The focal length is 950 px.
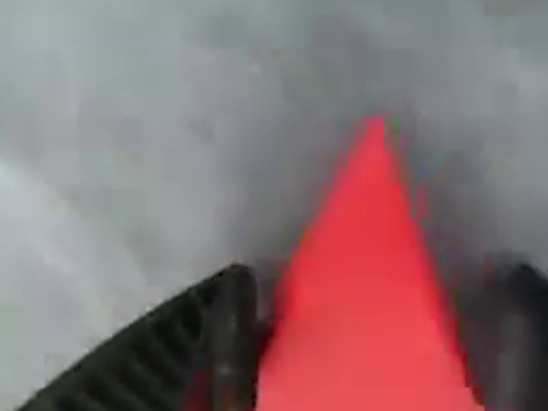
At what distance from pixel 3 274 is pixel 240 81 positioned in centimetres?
4.1

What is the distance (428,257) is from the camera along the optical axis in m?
0.12

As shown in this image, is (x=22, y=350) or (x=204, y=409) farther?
(x=22, y=350)

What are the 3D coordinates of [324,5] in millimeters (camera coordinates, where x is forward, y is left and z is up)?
(106, -6, 23)

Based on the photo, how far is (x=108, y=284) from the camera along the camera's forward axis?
126 mm

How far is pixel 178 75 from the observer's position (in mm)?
111

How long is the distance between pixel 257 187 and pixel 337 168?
0.034ft

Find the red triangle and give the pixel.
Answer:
[362,384]

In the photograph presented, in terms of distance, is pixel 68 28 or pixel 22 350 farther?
pixel 22 350

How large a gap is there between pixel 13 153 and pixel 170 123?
2.0cm

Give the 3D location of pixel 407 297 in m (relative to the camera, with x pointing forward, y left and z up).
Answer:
(0.113, -0.016, -0.011)

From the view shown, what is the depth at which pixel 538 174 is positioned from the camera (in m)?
0.11

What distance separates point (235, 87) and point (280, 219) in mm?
18

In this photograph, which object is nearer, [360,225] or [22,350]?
[360,225]

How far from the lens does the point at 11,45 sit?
0.364ft

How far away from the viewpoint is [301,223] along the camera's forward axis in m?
0.12

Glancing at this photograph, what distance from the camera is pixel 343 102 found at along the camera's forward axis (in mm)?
111

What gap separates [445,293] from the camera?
120mm
